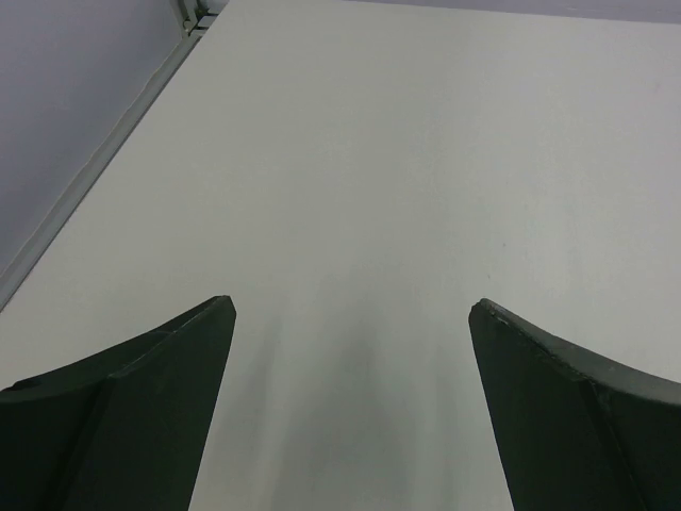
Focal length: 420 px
I'd like to know which is nearer the camera: the spot at (x=294, y=329) or the spot at (x=160, y=377). spot at (x=160, y=377)
Which has more distance from the camera: the spot at (x=496, y=298) or the spot at (x=487, y=325)? spot at (x=496, y=298)
Verify: the spot at (x=25, y=390) has smaller depth from the camera than the spot at (x=580, y=54). Return a boolean. true
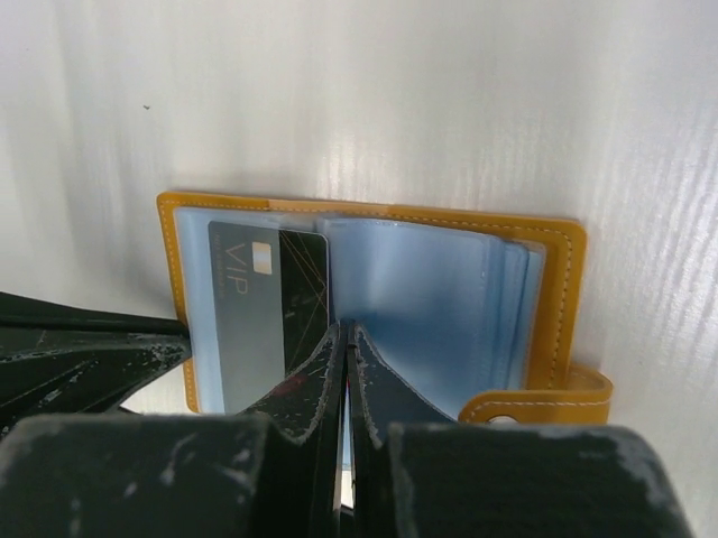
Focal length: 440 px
I'd like to know which is nearer the camera: the spot at (x=426, y=362) or the spot at (x=298, y=378). spot at (x=298, y=378)
Which has more distance from the camera: the spot at (x=588, y=318) or the spot at (x=402, y=407)? spot at (x=588, y=318)
Verify: the spot at (x=581, y=64) has smaller depth from the camera than the spot at (x=48, y=334). Return a boolean. true
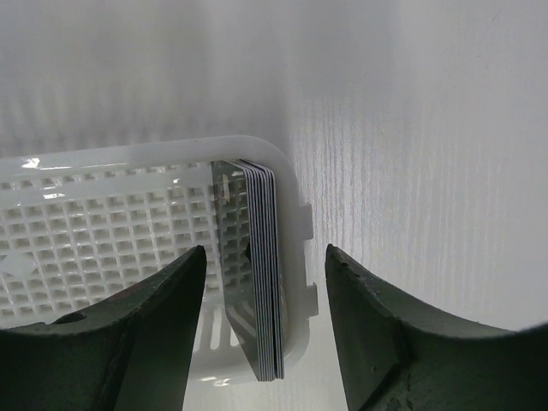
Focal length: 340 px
I'd like to know which is nearer the camera: the spot at (x=539, y=218) or the spot at (x=5, y=191). spot at (x=5, y=191)
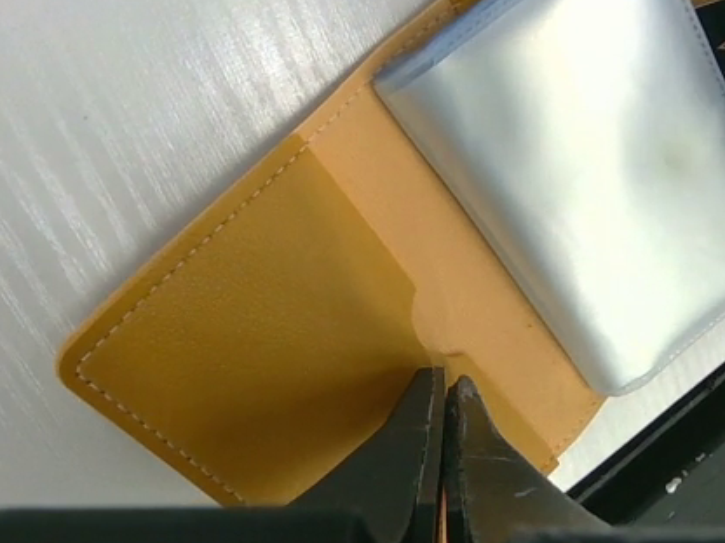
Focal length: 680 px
I'd like to know which is nearer the camera: the spot at (x=494, y=387) or the spot at (x=464, y=465). spot at (x=464, y=465)
